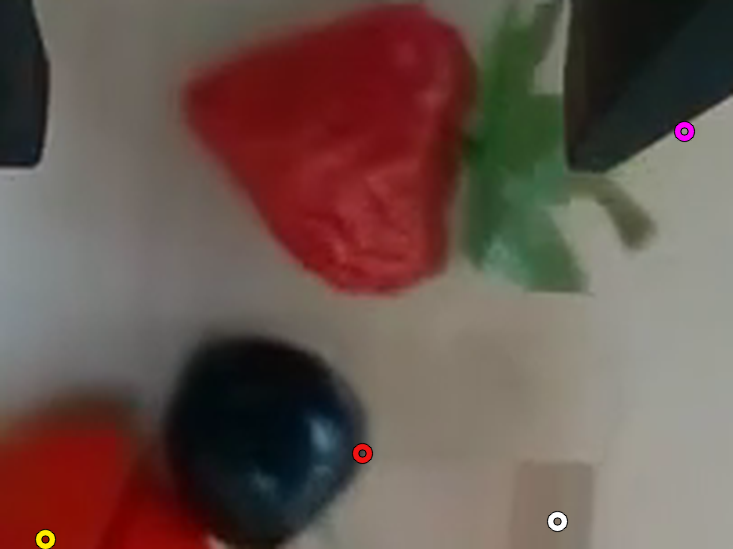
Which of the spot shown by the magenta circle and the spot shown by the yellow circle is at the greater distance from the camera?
spot shown by the magenta circle
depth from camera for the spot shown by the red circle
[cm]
13.8
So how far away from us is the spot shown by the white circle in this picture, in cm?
15.8
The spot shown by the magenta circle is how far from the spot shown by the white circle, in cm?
5.5
